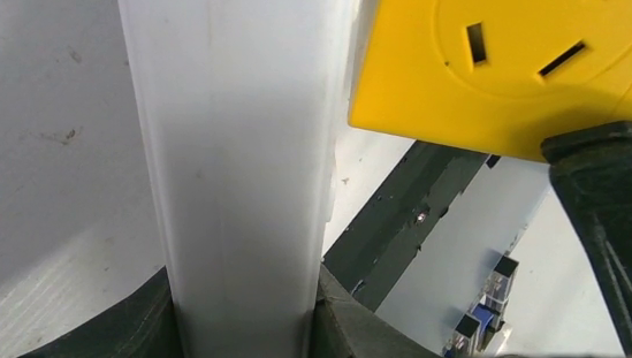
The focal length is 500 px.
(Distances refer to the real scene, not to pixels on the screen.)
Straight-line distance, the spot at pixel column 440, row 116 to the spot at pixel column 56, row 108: 3.8 inches.
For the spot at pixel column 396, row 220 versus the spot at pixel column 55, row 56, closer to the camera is the spot at pixel column 55, row 56.
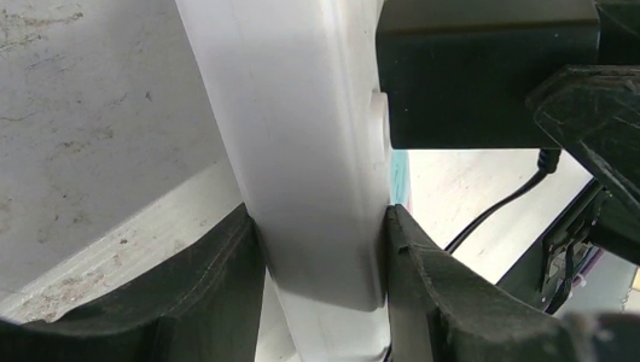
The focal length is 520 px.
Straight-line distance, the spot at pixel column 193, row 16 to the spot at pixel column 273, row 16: 0.5 inches.
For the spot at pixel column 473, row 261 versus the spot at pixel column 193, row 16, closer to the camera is the spot at pixel column 193, row 16.
